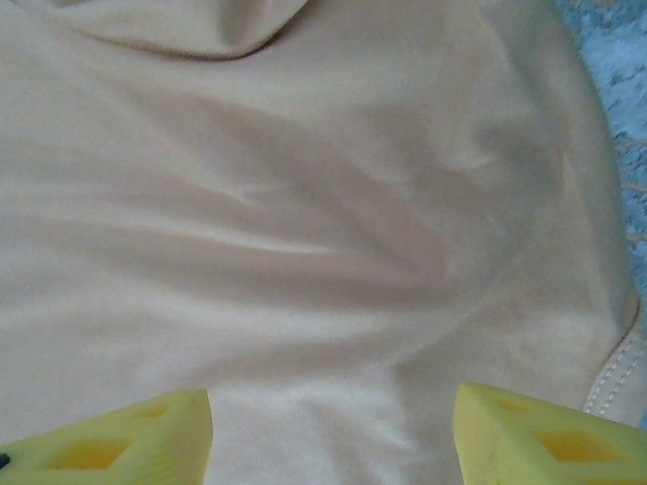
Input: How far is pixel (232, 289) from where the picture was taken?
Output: 0.155 metres.
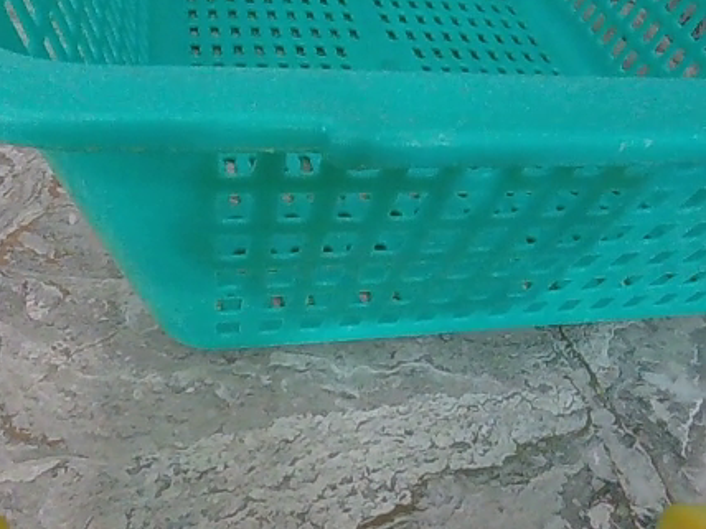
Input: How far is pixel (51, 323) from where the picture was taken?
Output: 0.176 metres.
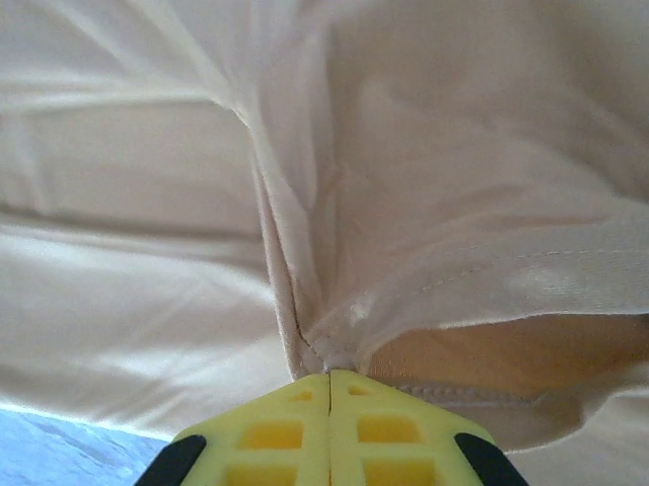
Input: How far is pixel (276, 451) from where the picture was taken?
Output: 0.060 metres.
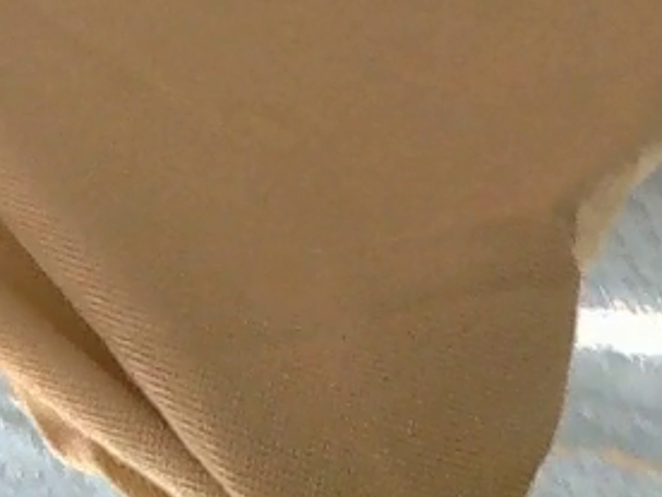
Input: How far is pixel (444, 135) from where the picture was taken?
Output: 0.126 metres.
